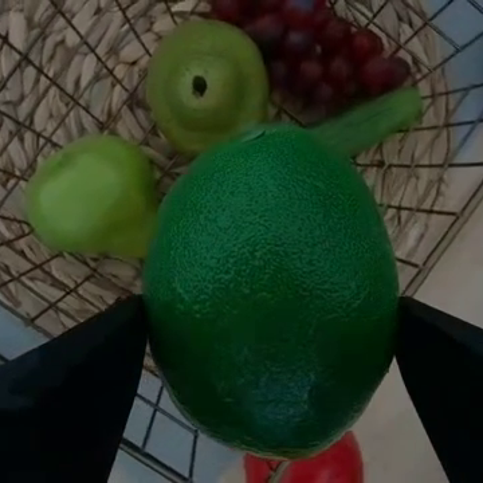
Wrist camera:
Input: Quick check: how far is the green lime at (x=270, y=287) from the green fruit at (x=89, y=195)?
Output: 176 millimeters
Input: I'm wondering whether the green lime at (x=270, y=287) is less wide than 100 millimeters. (yes/no)
Output: yes
Input: Guess how far the pear at (x=204, y=81) is from the lens.
Output: 212 millimeters
Input: Of the green lime at (x=270, y=287) and the green fruit at (x=89, y=195), which sits deeper in the scene?
Output: the green fruit
